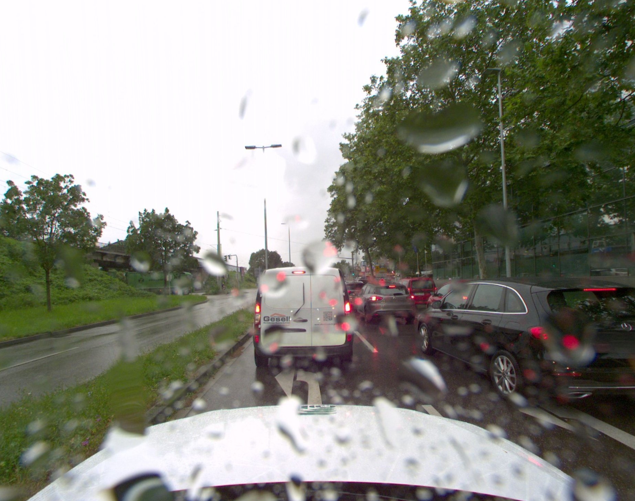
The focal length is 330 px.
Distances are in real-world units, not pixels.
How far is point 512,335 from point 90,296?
27.9 m

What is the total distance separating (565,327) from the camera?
371cm

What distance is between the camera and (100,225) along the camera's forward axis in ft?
61.6

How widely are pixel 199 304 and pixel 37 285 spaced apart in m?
11.5

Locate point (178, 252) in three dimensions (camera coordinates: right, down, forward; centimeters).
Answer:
(-1289, 26, 3035)

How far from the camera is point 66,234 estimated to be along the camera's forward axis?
16.7 meters

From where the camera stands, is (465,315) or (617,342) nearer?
(617,342)

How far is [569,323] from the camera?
3670 mm

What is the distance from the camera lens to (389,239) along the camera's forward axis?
33.0 m

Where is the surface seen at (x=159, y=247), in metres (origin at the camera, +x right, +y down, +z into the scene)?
(-15.17, -0.19, 31.39)

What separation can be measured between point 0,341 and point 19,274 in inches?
655

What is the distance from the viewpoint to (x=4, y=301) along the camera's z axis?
1745 centimetres

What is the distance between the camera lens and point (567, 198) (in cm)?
1569

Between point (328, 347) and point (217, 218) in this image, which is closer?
point (328, 347)

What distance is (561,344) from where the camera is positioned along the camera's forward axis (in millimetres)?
3735

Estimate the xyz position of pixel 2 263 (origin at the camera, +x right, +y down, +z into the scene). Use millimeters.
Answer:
(-22760, 922, 23146)

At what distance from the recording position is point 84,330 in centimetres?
1351

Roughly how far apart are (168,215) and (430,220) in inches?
904

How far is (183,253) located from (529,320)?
3022cm

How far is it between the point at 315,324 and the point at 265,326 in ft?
2.75

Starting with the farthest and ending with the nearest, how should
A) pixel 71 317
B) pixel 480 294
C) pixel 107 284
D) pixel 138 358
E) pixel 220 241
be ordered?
pixel 220 241 > pixel 107 284 > pixel 71 317 > pixel 138 358 > pixel 480 294

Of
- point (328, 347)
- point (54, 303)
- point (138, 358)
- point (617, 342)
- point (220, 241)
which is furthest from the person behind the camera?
point (220, 241)

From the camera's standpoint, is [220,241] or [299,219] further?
[220,241]
